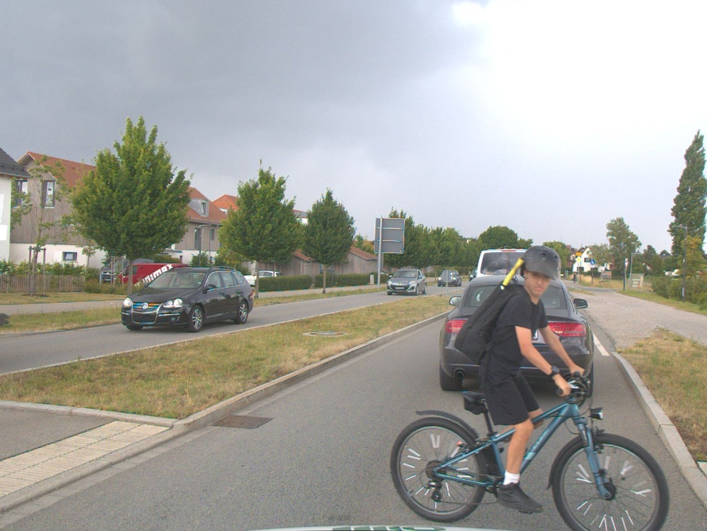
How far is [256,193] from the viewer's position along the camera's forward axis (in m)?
38.8

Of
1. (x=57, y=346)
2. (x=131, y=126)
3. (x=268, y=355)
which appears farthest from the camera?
(x=131, y=126)

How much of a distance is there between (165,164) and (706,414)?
23.3m

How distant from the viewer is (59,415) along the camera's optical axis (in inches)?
275

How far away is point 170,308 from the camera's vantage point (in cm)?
1595

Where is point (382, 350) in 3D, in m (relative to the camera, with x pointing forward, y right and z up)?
(13.09, 0.54, -1.48)

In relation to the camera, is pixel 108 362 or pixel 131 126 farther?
pixel 131 126

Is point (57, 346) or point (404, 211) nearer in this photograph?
point (57, 346)

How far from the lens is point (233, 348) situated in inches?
480

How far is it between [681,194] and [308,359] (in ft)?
234

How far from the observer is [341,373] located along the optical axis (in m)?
10.3

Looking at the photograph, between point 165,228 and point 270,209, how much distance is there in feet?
40.8

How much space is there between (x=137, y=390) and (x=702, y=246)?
7378 centimetres

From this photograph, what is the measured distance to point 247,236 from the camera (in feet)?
126

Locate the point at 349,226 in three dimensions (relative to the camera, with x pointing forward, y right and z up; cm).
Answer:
(5036, -31, 263)

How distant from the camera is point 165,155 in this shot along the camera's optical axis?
90.6 ft

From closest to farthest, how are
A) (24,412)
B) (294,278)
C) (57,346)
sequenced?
(24,412) → (57,346) → (294,278)

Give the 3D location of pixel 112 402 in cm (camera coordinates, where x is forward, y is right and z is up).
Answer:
(750, -254, -138)

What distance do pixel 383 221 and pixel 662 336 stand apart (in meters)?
44.4

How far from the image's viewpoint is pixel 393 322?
18.1m

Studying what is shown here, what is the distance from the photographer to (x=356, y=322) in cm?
1812

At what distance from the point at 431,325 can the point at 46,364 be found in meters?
10.1

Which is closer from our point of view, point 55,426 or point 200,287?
point 55,426
